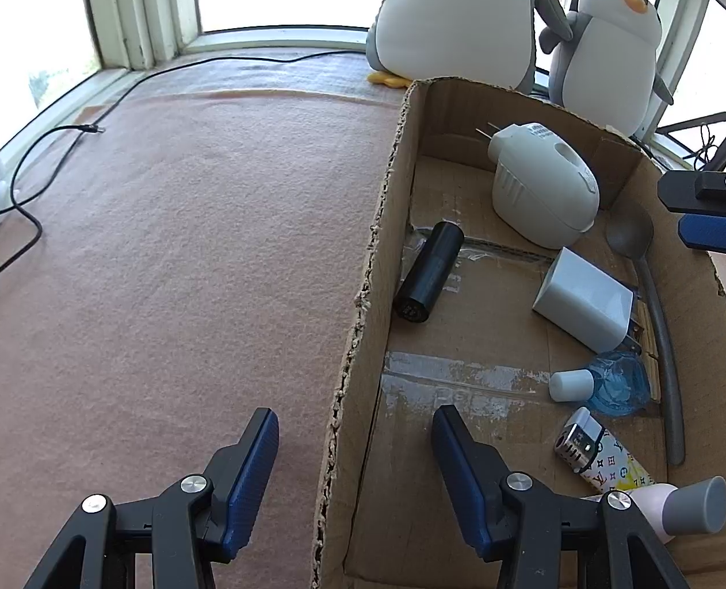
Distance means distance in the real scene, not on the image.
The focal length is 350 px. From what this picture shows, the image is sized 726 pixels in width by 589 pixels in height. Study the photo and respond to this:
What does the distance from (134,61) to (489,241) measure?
544mm

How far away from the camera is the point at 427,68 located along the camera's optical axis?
0.961 feet

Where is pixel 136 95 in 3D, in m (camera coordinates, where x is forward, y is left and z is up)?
(0.312, 0.268, 0.248)

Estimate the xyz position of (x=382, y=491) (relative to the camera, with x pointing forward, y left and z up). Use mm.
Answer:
(110, -7, -68)

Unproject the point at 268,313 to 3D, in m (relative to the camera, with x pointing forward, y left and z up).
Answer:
(0.154, 0.042, -0.008)

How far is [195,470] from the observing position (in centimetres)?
11.2

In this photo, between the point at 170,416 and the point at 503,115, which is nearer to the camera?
the point at 170,416

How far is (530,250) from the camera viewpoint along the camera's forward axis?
0.594ft

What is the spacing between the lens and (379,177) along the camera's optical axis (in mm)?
216

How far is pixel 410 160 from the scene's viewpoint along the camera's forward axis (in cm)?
17.2

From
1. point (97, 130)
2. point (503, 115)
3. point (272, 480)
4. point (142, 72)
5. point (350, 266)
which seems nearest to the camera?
point (272, 480)

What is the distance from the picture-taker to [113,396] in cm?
12.4

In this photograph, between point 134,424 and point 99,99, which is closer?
point 134,424

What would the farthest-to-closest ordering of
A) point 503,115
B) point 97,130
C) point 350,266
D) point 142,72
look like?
point 142,72
point 97,130
point 503,115
point 350,266

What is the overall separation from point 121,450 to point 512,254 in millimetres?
212

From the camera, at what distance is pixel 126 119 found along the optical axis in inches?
10.75

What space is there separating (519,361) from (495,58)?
0.30m

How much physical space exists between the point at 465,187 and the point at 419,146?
0.143ft

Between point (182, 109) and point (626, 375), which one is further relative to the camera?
point (182, 109)

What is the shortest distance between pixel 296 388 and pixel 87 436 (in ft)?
0.33

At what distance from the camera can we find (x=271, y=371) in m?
0.14

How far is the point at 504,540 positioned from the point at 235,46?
569 millimetres

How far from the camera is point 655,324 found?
149 millimetres
